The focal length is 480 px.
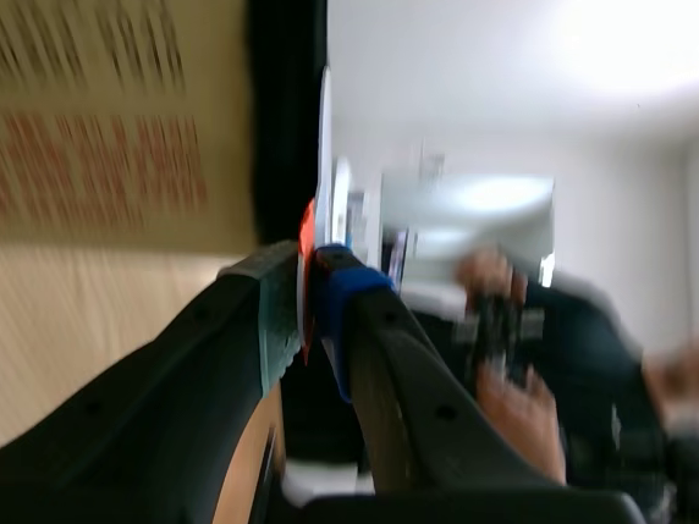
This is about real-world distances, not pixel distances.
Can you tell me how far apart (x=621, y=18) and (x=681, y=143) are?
1116 millimetres

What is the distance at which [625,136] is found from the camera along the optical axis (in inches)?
87.44

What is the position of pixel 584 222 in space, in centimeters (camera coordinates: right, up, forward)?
(115.3, 19.2, 231.5)

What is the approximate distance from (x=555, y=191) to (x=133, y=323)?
2.380 meters

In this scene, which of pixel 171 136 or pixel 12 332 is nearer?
pixel 171 136

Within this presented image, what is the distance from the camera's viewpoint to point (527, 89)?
1.891 metres

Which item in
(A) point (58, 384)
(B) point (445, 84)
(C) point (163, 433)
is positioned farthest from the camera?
(B) point (445, 84)

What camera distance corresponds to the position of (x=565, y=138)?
91.07 inches

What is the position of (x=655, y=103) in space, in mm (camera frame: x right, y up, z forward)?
(1242, 645, 1885)

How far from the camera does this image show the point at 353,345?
3.76 inches

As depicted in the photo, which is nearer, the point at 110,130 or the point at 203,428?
the point at 203,428

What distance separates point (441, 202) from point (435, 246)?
12.04 inches

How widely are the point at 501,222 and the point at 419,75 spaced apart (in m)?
1.110

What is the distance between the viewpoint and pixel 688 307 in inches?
88.22

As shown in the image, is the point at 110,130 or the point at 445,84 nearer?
the point at 110,130

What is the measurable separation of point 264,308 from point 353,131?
2.442 m

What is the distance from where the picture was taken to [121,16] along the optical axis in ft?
0.342

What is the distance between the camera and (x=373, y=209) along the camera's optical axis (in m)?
2.466

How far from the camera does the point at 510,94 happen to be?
195.0cm

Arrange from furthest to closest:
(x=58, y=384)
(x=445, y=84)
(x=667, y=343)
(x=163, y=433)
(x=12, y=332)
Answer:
(x=667, y=343) > (x=445, y=84) > (x=58, y=384) > (x=12, y=332) > (x=163, y=433)

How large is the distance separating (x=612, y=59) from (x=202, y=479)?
6.430ft

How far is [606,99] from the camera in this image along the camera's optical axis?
1.904 metres

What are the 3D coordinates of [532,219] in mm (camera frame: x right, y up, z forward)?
(980, 230, 2543)
